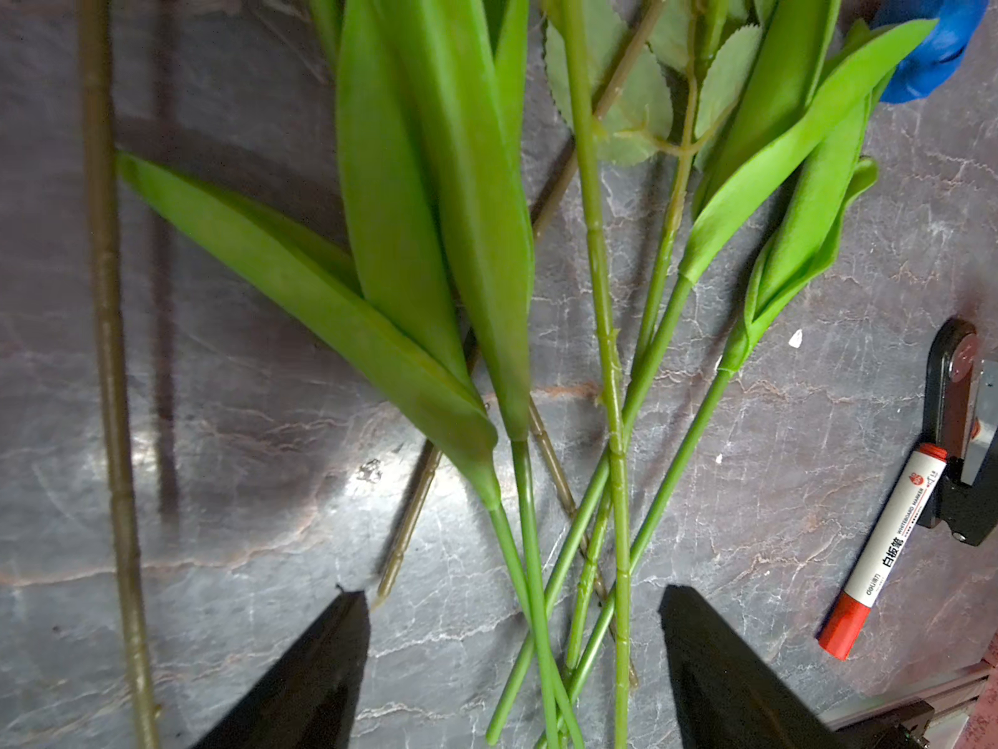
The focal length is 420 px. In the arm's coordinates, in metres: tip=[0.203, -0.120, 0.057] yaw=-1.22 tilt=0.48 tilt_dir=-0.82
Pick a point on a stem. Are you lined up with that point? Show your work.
Stem: pixel (94, 55)
Spot straight below the gripper: (451, 495)
Gap right in the image: about -0.066 m
Gap up in the image: about 0.106 m
Image right, in the arm's axes = (cos(yaw), sin(yaw)) = (cos(-1.22), sin(-1.22)) = (0.344, -0.939)
Image up, in the arm's axes = (-sin(yaw), cos(yaw)) = (0.939, 0.344)
Move = gap right * image right + gap up * image up = -0.066 * (0.344, -0.939) + 0.106 * (0.939, 0.344) = (0.077, 0.098) m
Target = tip + move = (0.203, -0.120) + (0.077, 0.098) = (0.280, -0.022) m
Distance to move = sqrt(0.077^2 + 0.098^2) = 0.125 m
Lined up (within 0.02 m)? 0.125 >= 0.02, so no
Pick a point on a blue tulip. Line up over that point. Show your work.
Blue tulip: pixel (926, 68)
Spot straight below the gripper: (451, 495)
Gap right in the image: about 0.170 m
Gap up in the image: about 0.128 m
Image right, in the arm's axes = (cos(yaw), sin(yaw)) = (cos(-1.22), sin(-1.22)) = (0.344, -0.939)
Image up, in the arm's axes = (-sin(yaw), cos(yaw)) = (0.939, 0.344)
Move = gap right * image right + gap up * image up = 0.170 * (0.344, -0.939) + 0.128 * (0.939, 0.344) = (0.179, -0.116) m
Target = tip + move = (0.203, -0.120) + (0.179, -0.116) = (0.382, -0.236) m
Distance to move = sqrt(0.179^2 + (-0.116)^2) = 0.213 m
Lined up before the move (within 0.02 m)? 0.213 >= 0.02, so no
